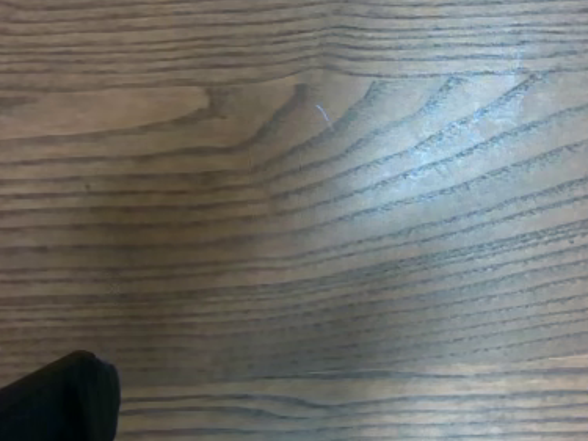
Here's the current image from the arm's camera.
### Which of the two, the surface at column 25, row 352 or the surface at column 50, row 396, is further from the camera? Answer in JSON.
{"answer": "surface at column 25, row 352"}

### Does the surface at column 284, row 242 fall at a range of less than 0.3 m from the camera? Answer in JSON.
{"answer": true}

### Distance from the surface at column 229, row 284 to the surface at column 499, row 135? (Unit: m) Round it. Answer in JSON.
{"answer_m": 0.13}

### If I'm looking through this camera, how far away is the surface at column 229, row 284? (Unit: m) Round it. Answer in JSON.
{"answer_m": 0.22}

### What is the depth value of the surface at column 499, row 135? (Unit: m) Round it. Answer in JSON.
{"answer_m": 0.20}

